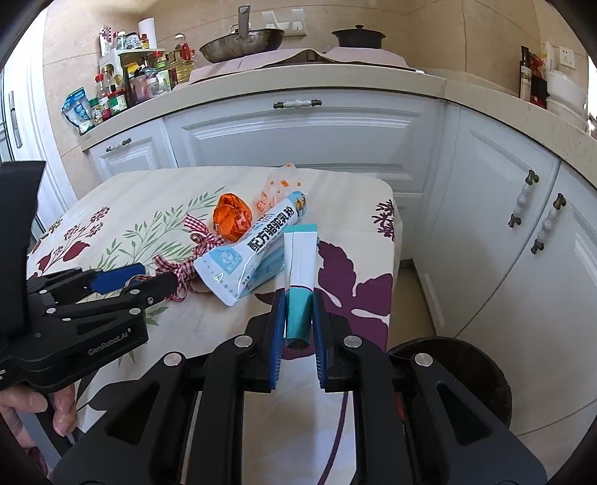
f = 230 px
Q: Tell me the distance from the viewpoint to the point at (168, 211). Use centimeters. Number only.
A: 29.5
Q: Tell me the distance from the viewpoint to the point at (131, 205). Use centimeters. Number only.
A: 33.2
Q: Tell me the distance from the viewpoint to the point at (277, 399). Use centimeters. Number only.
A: 11.5
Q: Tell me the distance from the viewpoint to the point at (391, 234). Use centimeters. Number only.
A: 22.4
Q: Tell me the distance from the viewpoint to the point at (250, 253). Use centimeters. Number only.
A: 17.6
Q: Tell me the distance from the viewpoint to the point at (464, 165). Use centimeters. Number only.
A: 45.1
